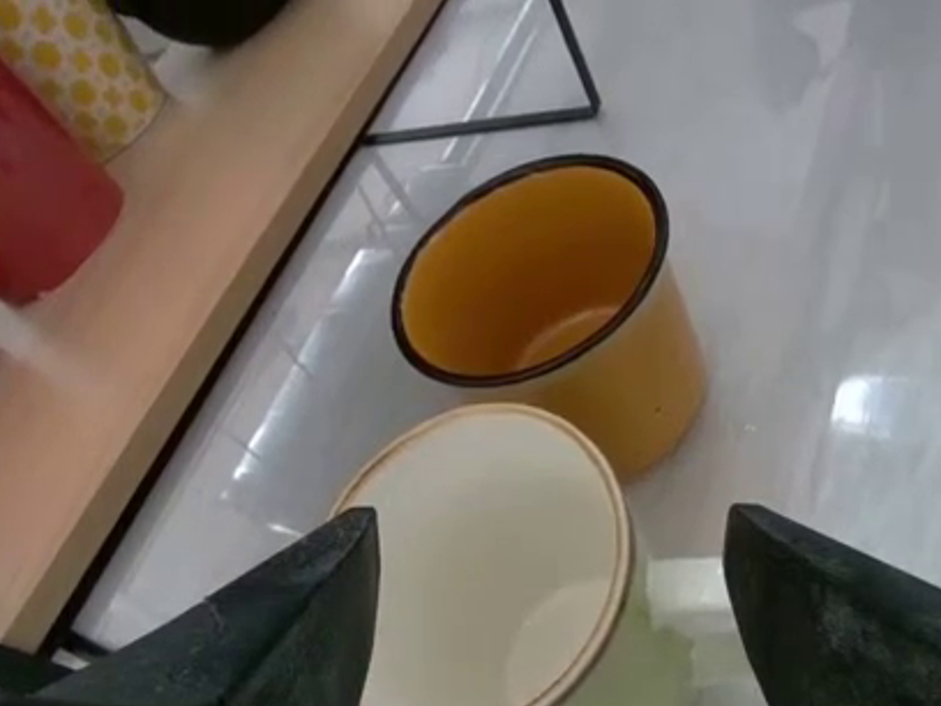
If the robot picked up the amber mug at pixel 543,301 and carried it over to the cream mug at pixel 508,577, would it move up or down in the image? Format: JSON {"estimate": "down"}
Relative to where the cream mug at pixel 508,577 is, is the amber mug at pixel 543,301 farther from the lens or closer to it? Format: JSON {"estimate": "farther"}
